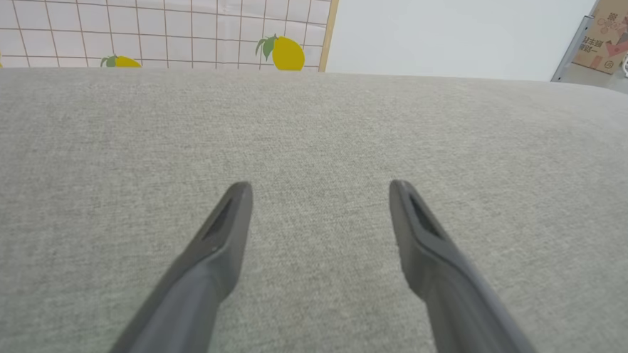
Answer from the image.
Give me the range from the camera to the spot at pixel x=112, y=221. Answer: about 0.125m
From the spot at pixel x=97, y=91, how far is the spot at pixel x=370, y=66? Answer: about 0.973m
Is it the case that the spot at pixel x=370, y=66 is closer to the camera than the spot at pixel x=305, y=315? Answer: no
Looking at this photo, is the spot at pixel x=143, y=8 farther from the camera than the spot at pixel x=480, y=1? Answer: no
